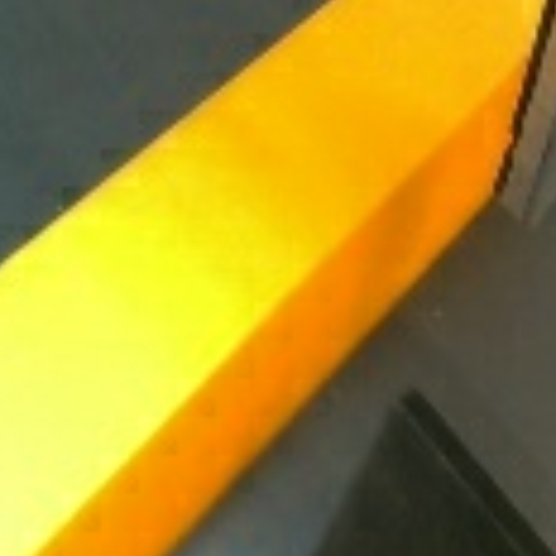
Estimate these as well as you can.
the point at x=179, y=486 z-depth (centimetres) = 13.6
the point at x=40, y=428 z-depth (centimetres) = 12.0
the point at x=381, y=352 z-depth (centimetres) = 16.6
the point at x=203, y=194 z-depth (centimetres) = 13.9
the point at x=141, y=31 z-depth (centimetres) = 21.0
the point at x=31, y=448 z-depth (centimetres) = 11.9
